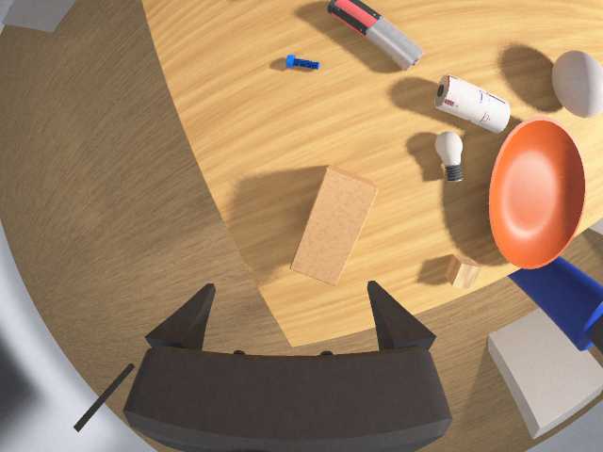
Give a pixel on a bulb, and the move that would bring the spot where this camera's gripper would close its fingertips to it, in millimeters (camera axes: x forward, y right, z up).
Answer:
[450, 154], offset (-6, 104, 83)

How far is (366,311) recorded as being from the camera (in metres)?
0.20

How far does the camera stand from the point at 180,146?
1.03 metres

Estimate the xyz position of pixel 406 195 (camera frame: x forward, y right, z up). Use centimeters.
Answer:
(17.0, 7.5, 2.2)

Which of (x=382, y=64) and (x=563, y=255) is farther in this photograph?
(x=563, y=255)

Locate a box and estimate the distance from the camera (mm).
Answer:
[334, 224], 139 mm

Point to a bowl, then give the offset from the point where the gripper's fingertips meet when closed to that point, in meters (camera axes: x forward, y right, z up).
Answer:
(537, 192), offset (-0.003, 0.202, 0.064)

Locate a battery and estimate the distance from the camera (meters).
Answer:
[472,104], 0.121 meters

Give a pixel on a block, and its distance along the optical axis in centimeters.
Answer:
[462,271], 15.9 centimeters

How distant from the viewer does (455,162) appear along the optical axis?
0.14 meters

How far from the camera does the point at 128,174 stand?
44.28 inches

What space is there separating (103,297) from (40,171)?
4.030ft

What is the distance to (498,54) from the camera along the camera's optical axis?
0.12 m

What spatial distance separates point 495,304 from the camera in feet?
3.28

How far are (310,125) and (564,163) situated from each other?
0.22 meters

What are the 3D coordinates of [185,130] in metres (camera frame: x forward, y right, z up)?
(0.182, -0.095, 0.078)

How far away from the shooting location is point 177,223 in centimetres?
115.0

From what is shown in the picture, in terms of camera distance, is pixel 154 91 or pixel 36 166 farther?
pixel 36 166

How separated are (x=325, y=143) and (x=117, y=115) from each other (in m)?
1.46

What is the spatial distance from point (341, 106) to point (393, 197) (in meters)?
0.07

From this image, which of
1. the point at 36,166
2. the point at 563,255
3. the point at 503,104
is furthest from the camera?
the point at 36,166

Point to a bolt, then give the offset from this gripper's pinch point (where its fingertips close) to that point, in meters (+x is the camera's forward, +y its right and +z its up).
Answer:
(301, 62), offset (0.002, 0.007, 0.148)

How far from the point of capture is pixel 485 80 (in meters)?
0.13
